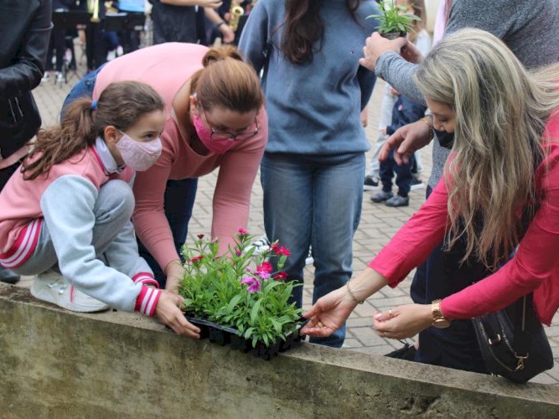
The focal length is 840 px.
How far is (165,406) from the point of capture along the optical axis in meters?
2.99

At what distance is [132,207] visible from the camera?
3.02m

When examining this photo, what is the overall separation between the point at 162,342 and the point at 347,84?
1.43 metres

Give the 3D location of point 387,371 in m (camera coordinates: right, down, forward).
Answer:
(0.35, 0.53, 2.76)

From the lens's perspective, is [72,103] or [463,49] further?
[72,103]

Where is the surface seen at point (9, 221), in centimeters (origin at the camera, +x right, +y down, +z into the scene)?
(-94, 4, 295)

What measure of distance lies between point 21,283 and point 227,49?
2272 mm

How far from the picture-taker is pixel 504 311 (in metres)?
2.76

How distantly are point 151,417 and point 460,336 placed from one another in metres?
1.19

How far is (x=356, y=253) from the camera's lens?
574 cm

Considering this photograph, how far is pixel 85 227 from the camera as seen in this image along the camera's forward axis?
2.80m

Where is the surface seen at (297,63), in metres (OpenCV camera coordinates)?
(0.08, -0.61, 3.53)

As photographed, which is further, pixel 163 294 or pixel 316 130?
pixel 316 130

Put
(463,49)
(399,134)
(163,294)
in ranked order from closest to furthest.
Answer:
(463,49) → (163,294) → (399,134)

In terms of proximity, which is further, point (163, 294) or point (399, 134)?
point (399, 134)

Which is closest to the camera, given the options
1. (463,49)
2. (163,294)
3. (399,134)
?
(463,49)

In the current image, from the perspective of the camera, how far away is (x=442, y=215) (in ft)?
9.00

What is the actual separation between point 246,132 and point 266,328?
0.81 metres

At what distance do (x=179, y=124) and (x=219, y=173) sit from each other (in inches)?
14.1

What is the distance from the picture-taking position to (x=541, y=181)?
94.5 inches

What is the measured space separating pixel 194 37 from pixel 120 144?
686 centimetres

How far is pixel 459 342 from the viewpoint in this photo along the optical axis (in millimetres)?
3212

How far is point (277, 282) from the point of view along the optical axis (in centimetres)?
277
